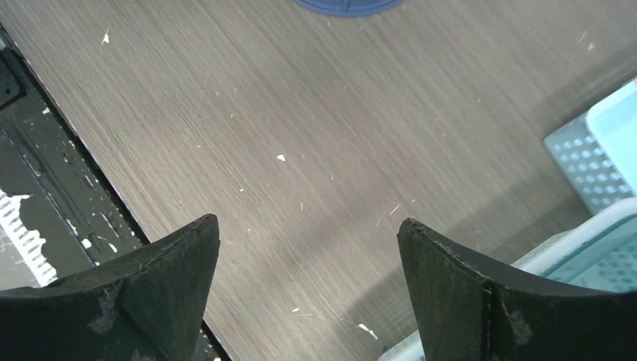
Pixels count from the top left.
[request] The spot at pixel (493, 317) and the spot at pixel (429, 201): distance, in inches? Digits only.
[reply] 13.4
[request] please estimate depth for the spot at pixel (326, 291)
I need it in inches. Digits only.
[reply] 15.3
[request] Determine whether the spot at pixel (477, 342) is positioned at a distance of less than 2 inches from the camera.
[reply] no
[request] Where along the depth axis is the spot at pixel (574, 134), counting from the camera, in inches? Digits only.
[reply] 13.7
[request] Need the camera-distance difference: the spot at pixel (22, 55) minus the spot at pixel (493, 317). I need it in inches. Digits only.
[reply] 13.8
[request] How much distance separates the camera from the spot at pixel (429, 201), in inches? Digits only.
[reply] 15.7
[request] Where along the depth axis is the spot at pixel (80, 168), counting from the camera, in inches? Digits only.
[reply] 15.9
